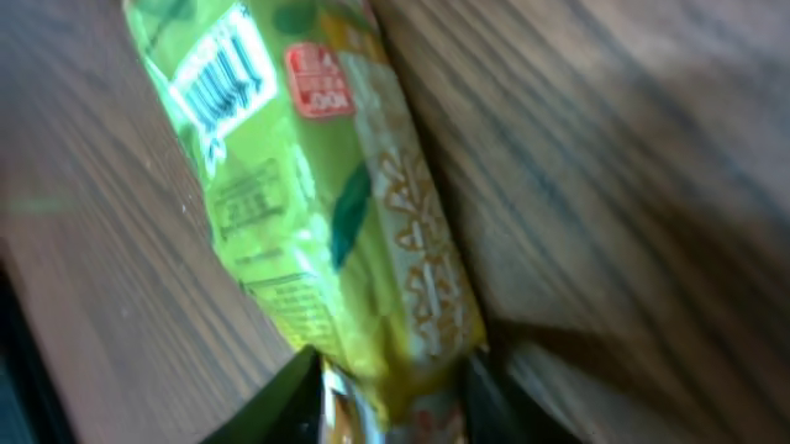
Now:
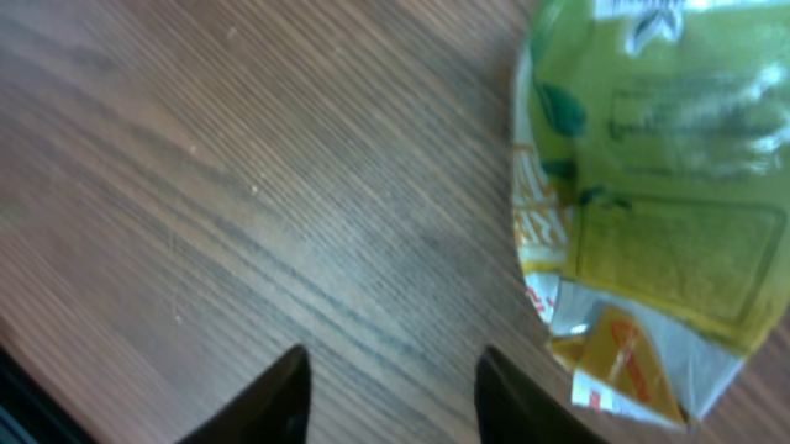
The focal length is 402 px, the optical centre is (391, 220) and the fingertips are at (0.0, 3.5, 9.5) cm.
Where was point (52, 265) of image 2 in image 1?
[56, 245]
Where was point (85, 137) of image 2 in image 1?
[85, 142]
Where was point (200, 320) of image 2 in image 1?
[138, 318]
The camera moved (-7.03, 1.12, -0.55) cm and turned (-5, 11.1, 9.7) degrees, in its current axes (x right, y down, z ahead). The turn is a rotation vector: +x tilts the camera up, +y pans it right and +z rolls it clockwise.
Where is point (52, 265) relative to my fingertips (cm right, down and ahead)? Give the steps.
Match in image 1: (56, 245)
Lens distortion: small
Corrected for the turn = (56, 245) rotated by (5, -11.1, -9.7) degrees = (-90, 287)
Disparity in x = -90 - 52 = -142 px
Pixels from centre = -90 - 391 = -481 px
Depth = (focal length * move right - pixels from centre * move ahead) / disparity = (402 * (-7.03) - (-481) * (-0.55)) / (-142) = (-2826.06 - 264.55) / (-142) = -3090.61 / (-142) = 21.8 cm
Right of the camera ≈ -18.7 cm
Down from the camera ≈ 2.5 cm
Offset = (right, down, depth) - fingertips = (-18.7, 2.5, 21.8) - (0.0, 3.5, 9.5) = (-18.7, -1.0, 12.3) cm
Would the fingertips close on that exact spot? no
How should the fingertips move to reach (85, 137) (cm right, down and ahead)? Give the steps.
Match in image 1: (85, 142)
Lens distortion: small
Corrected for the turn = (85, 142) rotated by (5, -11.1, -9.7) degrees = (-84, 158)
Disparity in x = -84 - 85 = -169 px
Pixels from centre = -84 - 391 = -475 px
Depth = (focal length * move right - pixels from centre * move ahead) / disparity = (402 * (-7.03) - (-475) * (-0.55)) / (-169) = (-2826.06 - 261.25) / (-169) = -3087.31 / (-169) = 18.3 cm
Right of the camera ≈ -14.1 cm
Down from the camera ≈ -3.8 cm
Offset = (right, down, depth) - fingertips = (-14.1, -3.8, 18.3) - (0.0, 3.5, 9.5) = (-14.1, -7.3, 8.8) cm
Would the fingertips close on that exact spot? no
